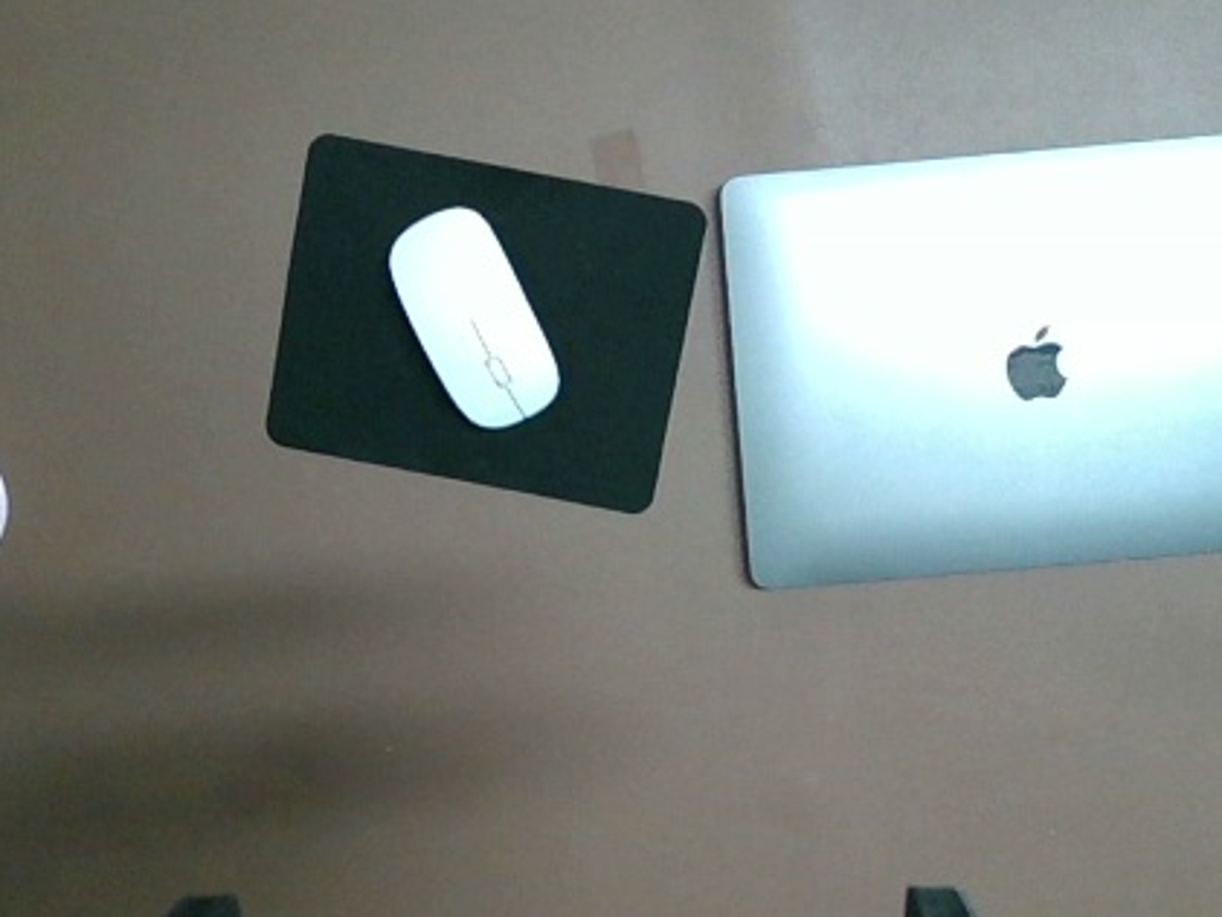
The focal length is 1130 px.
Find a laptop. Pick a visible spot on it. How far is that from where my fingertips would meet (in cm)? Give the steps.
Where the fingertips would meet: pixel (580, 916), depth ≈ 16.4 cm
Laptop: pixel (1037, 355), depth ≈ 57.1 cm
Forward = object depth − fingertip depth = 57.1 − 16.4 = 40.7 cm
Right of the fingertips ≈ 20.7 cm
Down from the fingertips ≈ -13.1 cm
Distance = √(forward² + right² + down²) = √(40.7² + 20.7² + (-13.1)²) = 47.5 cm
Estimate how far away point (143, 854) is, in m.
0.62
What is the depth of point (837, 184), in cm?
56.3
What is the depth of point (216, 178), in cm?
57.7
